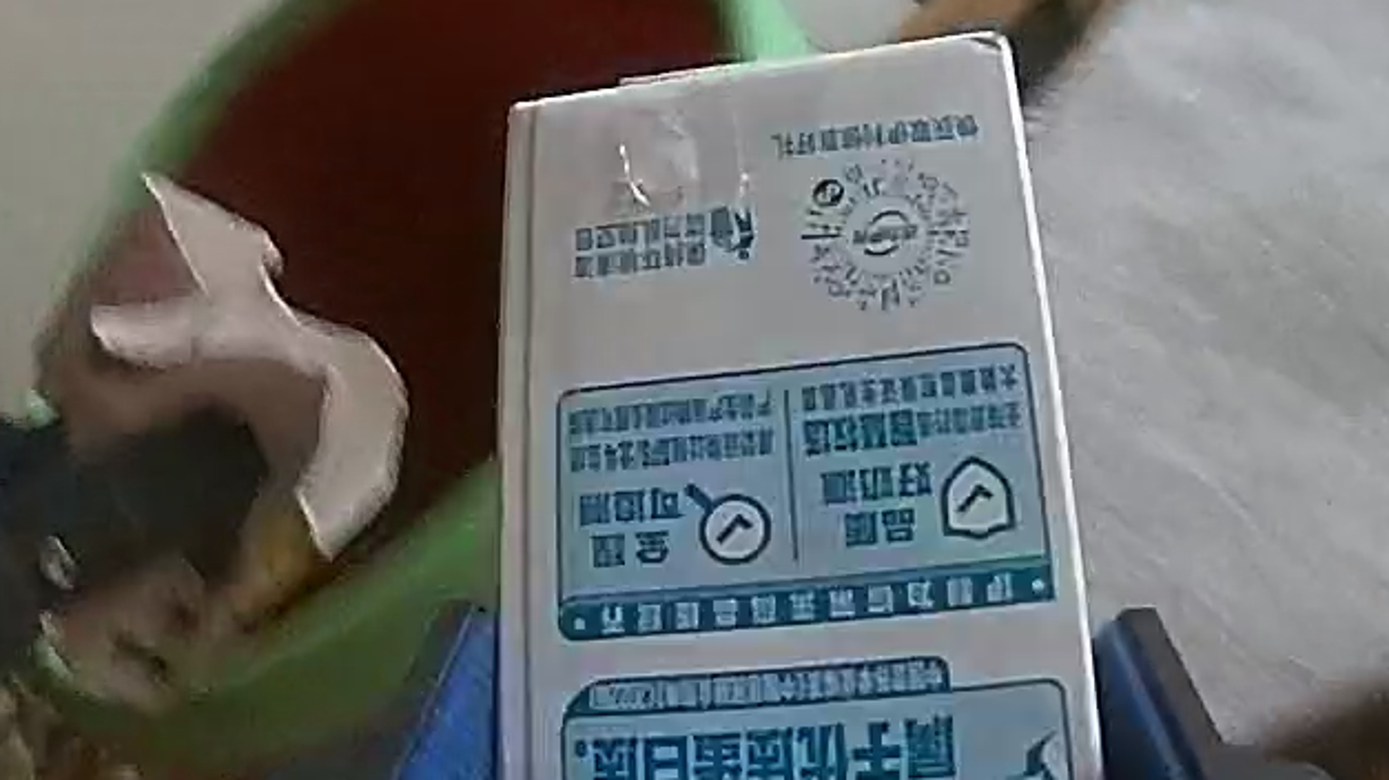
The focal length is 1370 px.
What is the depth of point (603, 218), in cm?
12.6
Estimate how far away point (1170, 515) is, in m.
0.239
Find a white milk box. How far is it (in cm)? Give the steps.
Location: (798, 736)
Edge pixels: (503, 677), (1086, 637)
Span in the image = sqrt((1086 - 503)**2 + (677 - 637)**2) = 584 px
Physical span ~ 4.9 cm
Distance from the camera = focal length * physical span / span in the image = 1370 * 4.9 / 584 = 11.5 cm
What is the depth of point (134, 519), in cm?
17.3
